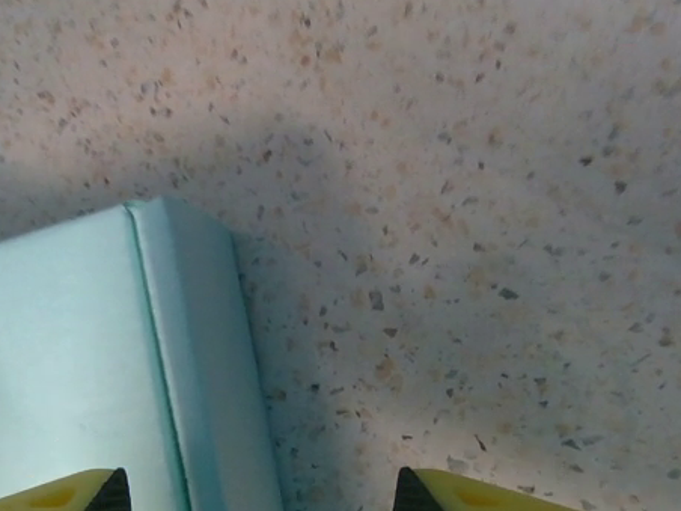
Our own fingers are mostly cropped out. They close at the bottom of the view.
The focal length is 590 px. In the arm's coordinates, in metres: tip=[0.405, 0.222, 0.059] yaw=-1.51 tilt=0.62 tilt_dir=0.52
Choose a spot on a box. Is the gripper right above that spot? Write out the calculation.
Box: at (73, 347)
Going straight down, the gripper lands at: (323, 442)
Gap right in the picture ≈ -0.039 m
Gap up in the picture ≈ 0.023 m
Picture right, in the arm's axes = (cos(yaw), sin(yaw)) = (cos(-1.51), sin(-1.51)) = (0.061, -0.998)
Picture up, in the arm's axes = (-sin(yaw), cos(yaw)) = (0.998, 0.061)
Move = gap right × picture right + gap up × picture up = -0.039 × (0.061, -0.998) + 0.023 × (0.998, 0.061) = (0.021, 0.040) m
Target = tip + move = (0.405, 0.222) + (0.021, 0.040) = (0.426, 0.262) m
Distance to move = √(0.021² + 0.040²) = 0.045 m
Lined up (within 0.02 m)? 0.045 ≥ 0.02, so no
